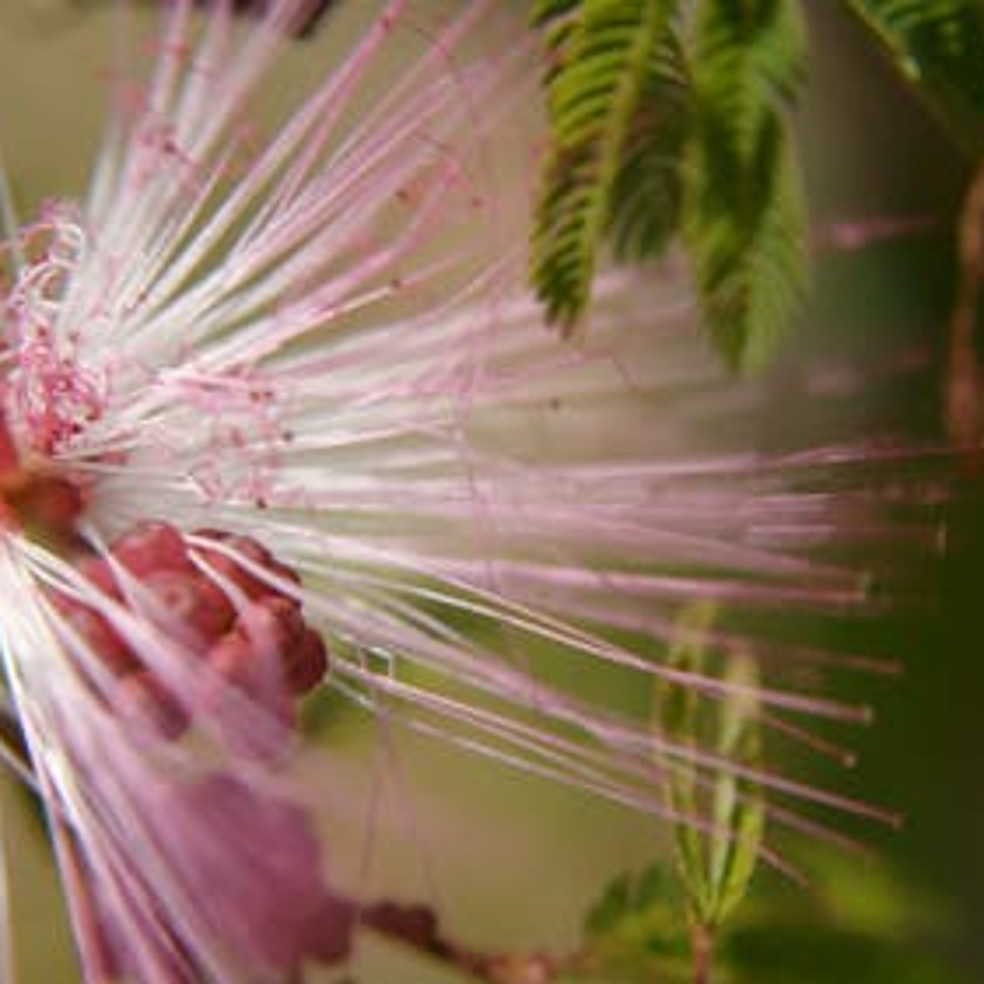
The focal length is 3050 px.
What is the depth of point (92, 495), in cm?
10.5
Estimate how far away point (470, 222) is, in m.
0.101
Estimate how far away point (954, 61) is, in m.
0.089
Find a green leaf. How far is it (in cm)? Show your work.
Position in the image: (712, 793)
Edges: (702, 607), (719, 926)
Apparent span = sqrt((719 - 702)**2 + (926 - 607)**2) = 319 px
True span ~ 1.0 cm
Distance from the camera = focal length * true span / apparent span = 3050 * 1.0 / 319 = 9.6 cm
